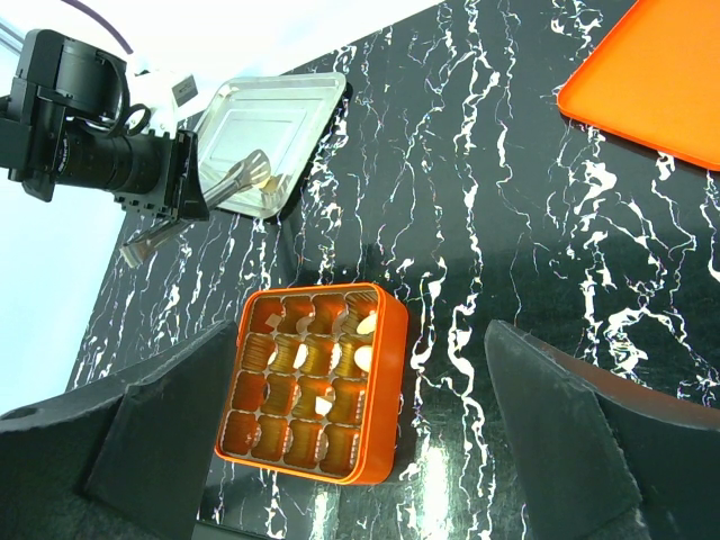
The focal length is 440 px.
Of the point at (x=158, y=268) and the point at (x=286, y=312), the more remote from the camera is the point at (x=158, y=268).
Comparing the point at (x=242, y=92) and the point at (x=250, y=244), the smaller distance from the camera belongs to the point at (x=250, y=244).
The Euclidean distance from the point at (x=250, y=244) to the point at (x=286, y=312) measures 18.5 cm.
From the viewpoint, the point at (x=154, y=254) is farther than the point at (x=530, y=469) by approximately 66.0 cm.
